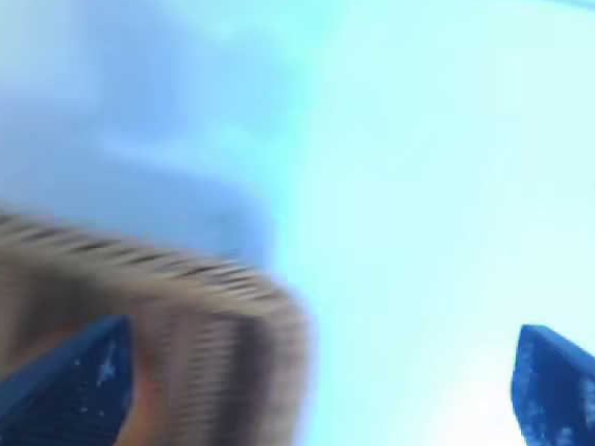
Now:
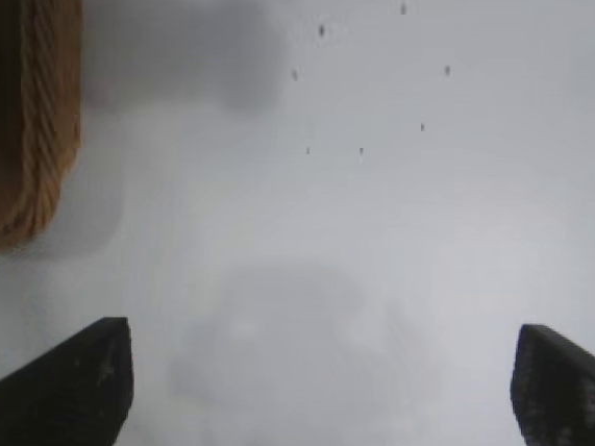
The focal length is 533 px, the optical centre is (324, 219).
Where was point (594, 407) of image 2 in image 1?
on the gripper
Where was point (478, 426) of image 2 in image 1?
out of view
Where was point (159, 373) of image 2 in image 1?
out of view
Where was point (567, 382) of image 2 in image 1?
on the gripper
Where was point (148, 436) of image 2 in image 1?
out of view
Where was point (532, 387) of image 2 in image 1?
on the gripper
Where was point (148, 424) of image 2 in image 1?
out of view
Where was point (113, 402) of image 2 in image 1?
on the gripper
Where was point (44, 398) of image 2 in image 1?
on the gripper
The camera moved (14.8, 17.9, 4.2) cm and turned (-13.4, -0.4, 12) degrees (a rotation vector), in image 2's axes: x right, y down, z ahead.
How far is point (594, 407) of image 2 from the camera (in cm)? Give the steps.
In image 1: it moves with the camera, so can't triangulate
Depth by eye ≈ 9.2 cm
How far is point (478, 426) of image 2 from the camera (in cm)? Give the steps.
In image 1: out of view, so can't triangulate
Depth by eye ≈ 31.3 cm
